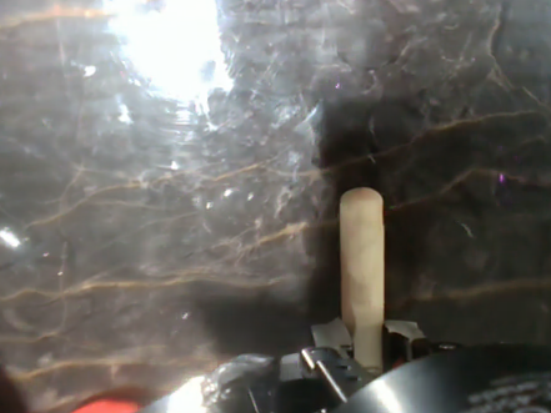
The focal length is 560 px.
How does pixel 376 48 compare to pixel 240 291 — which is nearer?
pixel 376 48

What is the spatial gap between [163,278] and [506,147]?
13.9 centimetres

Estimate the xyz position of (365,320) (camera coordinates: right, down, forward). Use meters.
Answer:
(0.029, 0.037, 0.184)

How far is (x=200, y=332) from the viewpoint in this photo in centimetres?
22.6

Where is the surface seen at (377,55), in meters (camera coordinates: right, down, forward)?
(0.036, -0.054, 0.202)

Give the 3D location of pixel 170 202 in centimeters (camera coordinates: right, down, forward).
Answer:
(-4.0, -0.1, 21.2)

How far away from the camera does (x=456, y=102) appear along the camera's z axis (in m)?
0.21

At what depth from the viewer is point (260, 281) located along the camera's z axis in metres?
0.22

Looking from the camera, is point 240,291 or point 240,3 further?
point 240,291

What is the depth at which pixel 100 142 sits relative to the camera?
0.677 feet

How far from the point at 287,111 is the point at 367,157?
3.4 cm

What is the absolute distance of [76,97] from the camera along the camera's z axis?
20.2cm

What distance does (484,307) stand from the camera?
0.23 m

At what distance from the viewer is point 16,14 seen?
0.20m

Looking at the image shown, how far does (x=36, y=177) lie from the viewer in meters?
0.21

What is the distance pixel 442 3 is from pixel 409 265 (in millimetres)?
96

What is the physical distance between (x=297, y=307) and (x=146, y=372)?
0.07 meters

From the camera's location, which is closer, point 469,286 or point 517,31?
point 517,31

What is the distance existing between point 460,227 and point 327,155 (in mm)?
59

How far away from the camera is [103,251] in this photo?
21.6 cm

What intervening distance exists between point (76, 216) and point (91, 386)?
7.2 centimetres
